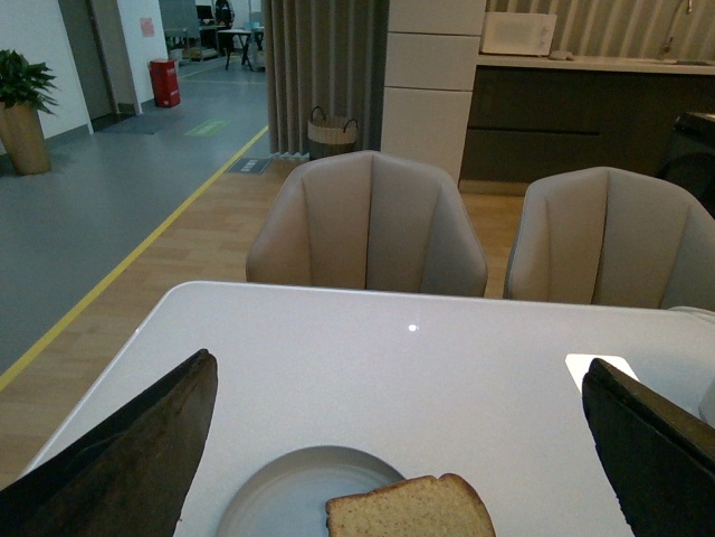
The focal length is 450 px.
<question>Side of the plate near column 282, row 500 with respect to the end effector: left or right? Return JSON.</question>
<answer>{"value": "left"}</answer>
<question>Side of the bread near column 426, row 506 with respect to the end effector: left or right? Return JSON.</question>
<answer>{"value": "right"}</answer>
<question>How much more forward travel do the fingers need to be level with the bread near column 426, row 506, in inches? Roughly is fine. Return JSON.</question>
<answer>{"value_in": 6}</answer>
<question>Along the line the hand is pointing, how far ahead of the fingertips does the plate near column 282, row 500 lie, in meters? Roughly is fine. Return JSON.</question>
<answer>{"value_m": 0.19}</answer>
